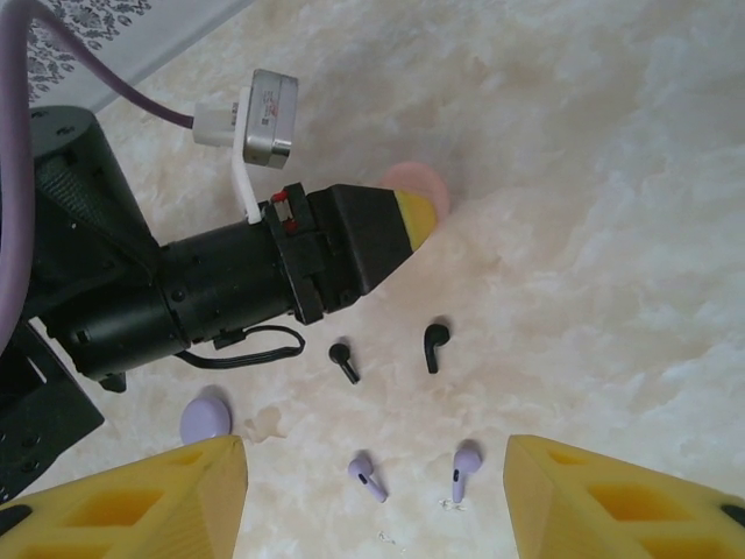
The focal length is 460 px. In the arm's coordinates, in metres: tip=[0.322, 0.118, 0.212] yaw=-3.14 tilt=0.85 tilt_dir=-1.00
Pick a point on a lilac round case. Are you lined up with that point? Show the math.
Lilac round case: pixel (206, 416)
Where the gripper would land if lowered straight down: (556, 416)
Offset right in the image ≈ -0.271 m
Offset up in the image ≈ -0.006 m
Image right, in the arm's axes = (cos(yaw), sin(yaw)) = (cos(-3.14), sin(-3.14)) = (-1.000, -0.002)
Image up, in the arm's axes = (-sin(yaw), cos(yaw)) = (0.002, -1.000)
Move = offset right · image right + offset up · image up = -0.271 · (-1.000, -0.002) + (-0.006) · (0.002, -1.000) = (0.271, 0.007) m
Goal = tip + move = (0.322, 0.118) + (0.271, 0.007) = (0.593, 0.125) m
Distance to move = √(0.271² + 0.007²) = 0.271 m
Lined up (within 0.02 m)? 0.271 ≥ 0.02, so no
